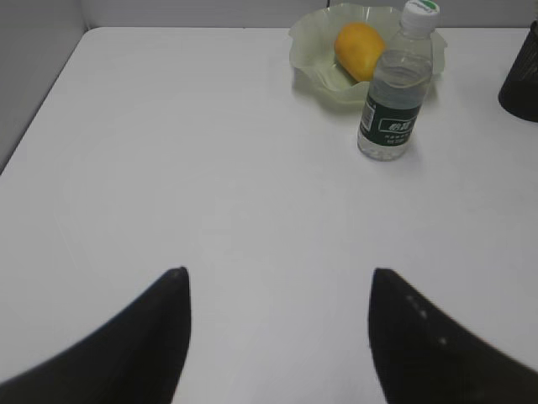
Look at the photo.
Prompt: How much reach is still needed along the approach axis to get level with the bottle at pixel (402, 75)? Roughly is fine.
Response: Counting only the direction the gripper points, the bottle at pixel (402, 75) is ahead of the jaw tips by 31 centimetres.

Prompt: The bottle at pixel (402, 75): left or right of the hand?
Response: To center on the bottle at pixel (402, 75), the arm must translate right.

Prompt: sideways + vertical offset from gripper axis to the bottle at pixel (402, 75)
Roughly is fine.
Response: Aligning the claw with the bottle at pixel (402, 75) in the gripper's frame takes 12 centimetres right and 3 centimetres up.

